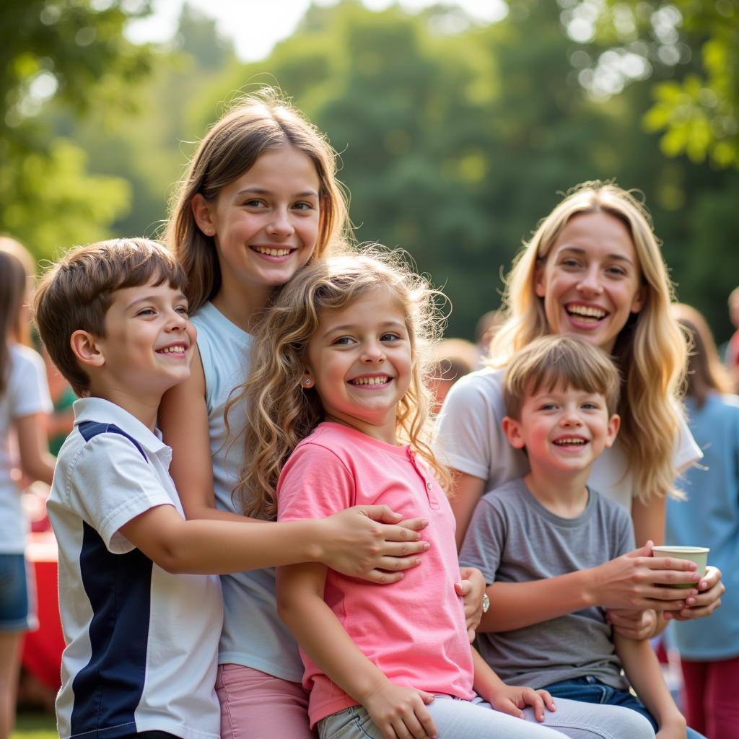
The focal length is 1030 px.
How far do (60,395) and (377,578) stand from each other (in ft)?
17.5

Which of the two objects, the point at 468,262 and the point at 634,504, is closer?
the point at 634,504

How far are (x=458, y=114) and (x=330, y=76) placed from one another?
6333mm

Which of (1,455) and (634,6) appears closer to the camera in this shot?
(1,455)

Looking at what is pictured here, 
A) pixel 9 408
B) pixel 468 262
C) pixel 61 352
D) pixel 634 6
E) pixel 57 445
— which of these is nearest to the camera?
pixel 61 352

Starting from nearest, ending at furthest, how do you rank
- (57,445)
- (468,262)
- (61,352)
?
(61,352) < (57,445) < (468,262)

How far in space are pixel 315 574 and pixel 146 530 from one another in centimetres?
43

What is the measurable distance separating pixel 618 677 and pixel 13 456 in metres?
3.29

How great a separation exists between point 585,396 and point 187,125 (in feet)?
144

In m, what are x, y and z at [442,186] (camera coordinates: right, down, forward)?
(2.37, -5.91, 33.31)

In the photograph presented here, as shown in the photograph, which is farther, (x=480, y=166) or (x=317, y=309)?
(x=480, y=166)

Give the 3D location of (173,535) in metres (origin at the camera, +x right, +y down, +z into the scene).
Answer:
(-0.48, 0.41, 2.53)

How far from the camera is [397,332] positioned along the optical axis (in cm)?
288

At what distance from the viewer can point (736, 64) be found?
7562 mm

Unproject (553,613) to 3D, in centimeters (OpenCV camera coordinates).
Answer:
(54, 72, 305)

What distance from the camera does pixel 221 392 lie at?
290cm

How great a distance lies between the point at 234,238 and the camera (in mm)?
2986

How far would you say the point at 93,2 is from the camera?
12.2 meters

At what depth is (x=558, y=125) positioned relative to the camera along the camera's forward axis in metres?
32.6

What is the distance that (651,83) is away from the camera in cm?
3009

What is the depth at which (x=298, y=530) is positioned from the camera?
99.0 inches

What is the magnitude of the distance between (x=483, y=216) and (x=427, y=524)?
30961 mm

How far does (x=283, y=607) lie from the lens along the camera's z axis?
8.54 ft
